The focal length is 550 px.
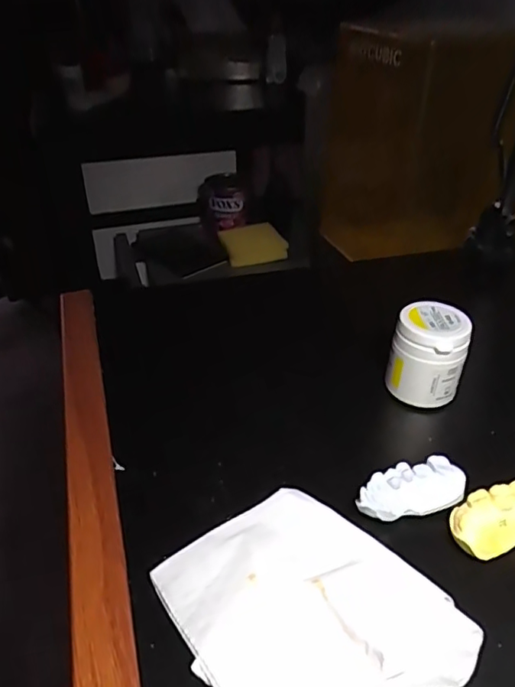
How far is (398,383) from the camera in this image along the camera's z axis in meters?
0.343

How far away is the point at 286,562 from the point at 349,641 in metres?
0.042

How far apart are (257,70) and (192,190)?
0.478 m

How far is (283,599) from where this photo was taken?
0.231m

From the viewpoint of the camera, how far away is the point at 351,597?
0.231 metres

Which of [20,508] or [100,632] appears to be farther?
[20,508]

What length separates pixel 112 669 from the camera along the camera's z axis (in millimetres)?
212

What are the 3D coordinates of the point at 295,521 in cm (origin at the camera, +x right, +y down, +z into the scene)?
(1.8, 8.5, 26.2)

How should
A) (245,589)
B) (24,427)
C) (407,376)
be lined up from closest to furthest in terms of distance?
(245,589) → (407,376) → (24,427)

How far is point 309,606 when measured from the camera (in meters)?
0.227

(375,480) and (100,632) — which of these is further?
(375,480)

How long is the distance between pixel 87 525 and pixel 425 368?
0.672 ft

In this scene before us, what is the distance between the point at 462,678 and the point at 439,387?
165 millimetres

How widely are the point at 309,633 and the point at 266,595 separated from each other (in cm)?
2.3

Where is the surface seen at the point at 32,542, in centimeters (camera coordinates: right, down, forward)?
(-52.9, 46.6, 129.3)

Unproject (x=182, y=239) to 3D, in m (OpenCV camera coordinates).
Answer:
(-0.149, -0.205, 1.092)

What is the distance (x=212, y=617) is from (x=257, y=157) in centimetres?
106.3

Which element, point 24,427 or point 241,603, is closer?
point 241,603

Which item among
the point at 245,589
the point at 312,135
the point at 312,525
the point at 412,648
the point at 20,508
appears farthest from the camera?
the point at 20,508

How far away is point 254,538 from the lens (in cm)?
25.4

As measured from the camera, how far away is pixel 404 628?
0.722 feet

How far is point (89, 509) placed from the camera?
0.273m

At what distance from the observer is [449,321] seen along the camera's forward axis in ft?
1.100
